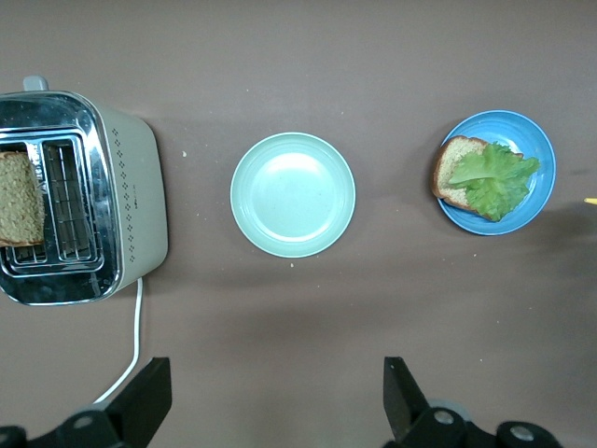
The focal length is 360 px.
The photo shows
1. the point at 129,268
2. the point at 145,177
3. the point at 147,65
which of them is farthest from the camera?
the point at 147,65

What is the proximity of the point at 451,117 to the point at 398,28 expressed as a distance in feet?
0.533

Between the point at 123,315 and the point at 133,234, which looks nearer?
the point at 133,234

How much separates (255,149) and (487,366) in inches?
21.75

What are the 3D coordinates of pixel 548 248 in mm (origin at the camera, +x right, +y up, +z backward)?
(422, -36, -613)

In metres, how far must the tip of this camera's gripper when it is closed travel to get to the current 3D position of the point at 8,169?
0.411

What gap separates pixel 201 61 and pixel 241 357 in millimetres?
497

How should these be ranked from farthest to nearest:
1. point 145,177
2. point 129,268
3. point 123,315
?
point 123,315, point 145,177, point 129,268

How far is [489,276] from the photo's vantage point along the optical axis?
2.028ft

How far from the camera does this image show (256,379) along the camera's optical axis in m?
0.638

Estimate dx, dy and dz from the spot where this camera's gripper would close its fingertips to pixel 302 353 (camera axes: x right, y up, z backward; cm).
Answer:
(1.3, -15.7, -46.8)

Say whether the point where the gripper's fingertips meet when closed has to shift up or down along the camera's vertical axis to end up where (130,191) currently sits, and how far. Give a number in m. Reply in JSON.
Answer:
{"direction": "up", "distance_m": 0.108}

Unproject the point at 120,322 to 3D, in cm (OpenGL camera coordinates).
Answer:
(-31.1, -16.3, -61.9)

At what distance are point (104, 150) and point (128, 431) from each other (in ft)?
1.233

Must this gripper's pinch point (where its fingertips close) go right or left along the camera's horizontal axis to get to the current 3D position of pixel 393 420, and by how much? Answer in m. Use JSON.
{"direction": "right", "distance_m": 0.044}

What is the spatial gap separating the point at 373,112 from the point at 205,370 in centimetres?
52.3

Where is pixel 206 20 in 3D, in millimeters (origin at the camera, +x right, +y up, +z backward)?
(-147, 322, -555)

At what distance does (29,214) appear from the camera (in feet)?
1.361

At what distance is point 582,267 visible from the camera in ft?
2.026

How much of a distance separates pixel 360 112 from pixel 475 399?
1.791 ft

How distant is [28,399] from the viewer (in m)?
0.636

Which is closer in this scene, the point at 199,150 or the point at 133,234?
the point at 133,234

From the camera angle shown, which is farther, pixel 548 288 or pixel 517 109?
pixel 548 288

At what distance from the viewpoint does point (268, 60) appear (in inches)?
22.24

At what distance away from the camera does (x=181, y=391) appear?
63.9 cm

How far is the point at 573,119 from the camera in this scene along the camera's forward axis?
22.99 inches

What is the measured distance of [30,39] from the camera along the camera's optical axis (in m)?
0.556
